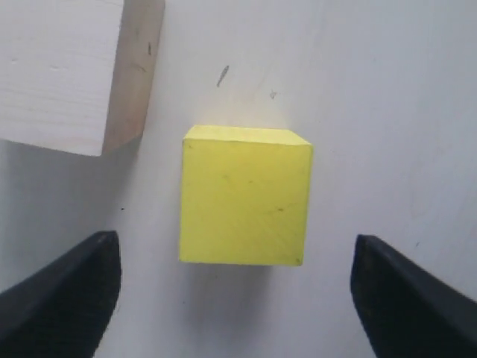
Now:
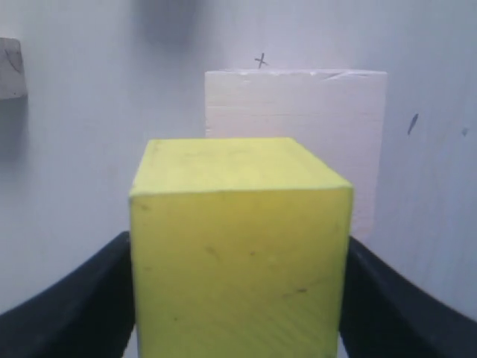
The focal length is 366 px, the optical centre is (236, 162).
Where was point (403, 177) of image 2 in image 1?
hidden
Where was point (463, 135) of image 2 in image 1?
[271, 98]
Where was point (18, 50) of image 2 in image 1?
out of view
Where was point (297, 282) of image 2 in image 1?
moved
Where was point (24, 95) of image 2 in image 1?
out of view
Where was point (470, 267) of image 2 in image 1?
hidden
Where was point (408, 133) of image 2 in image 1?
[217, 85]
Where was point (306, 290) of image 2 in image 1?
moved
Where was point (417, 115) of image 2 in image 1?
[228, 66]
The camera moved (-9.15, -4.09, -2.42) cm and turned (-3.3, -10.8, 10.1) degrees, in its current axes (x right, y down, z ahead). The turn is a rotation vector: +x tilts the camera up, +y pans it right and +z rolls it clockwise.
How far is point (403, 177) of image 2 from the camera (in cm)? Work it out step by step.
Same point in image 1: hidden, so can't triangulate
Depth ≈ 24.7 cm
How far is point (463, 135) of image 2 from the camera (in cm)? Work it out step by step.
Same point in image 1: (271, 98)
Lens distortion: small
Without the rotation = (271, 98) rotated by (3.3, 10.8, -10.1) degrees = (329, 62)
Shift in x = 329 − 463 = -134 px
Pixels from centre = 329 − 236 = 93 px
Depth = (focal length × move right − pixels from centre × move ahead) ÷ shift = (366 × (-9.15) − 93 × (-2.42)) ÷ (-134) = (-3348.9 − (-225.06)) ÷ (-134) = -3123.84 ÷ (-134) = 23.3 cm
